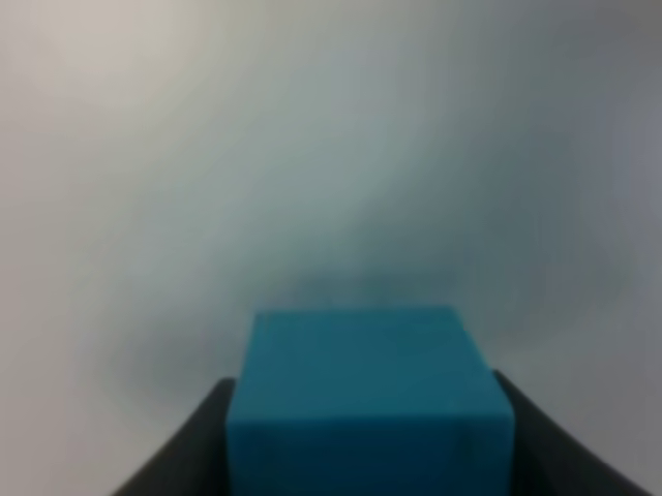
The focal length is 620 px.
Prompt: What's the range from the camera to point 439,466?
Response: ~0.09 m.

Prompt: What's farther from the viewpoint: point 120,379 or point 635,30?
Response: Point 120,379.

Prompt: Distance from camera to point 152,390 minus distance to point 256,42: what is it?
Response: ~0.03 m.

